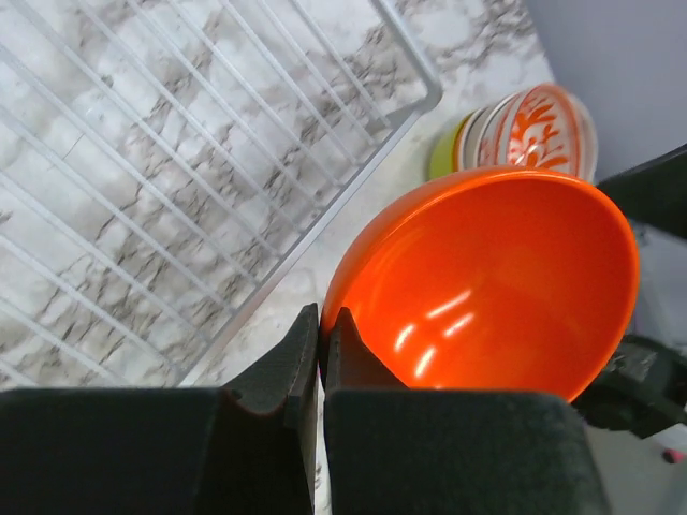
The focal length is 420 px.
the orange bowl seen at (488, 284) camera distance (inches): 7
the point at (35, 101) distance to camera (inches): 10
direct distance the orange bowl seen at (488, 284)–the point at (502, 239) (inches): 1
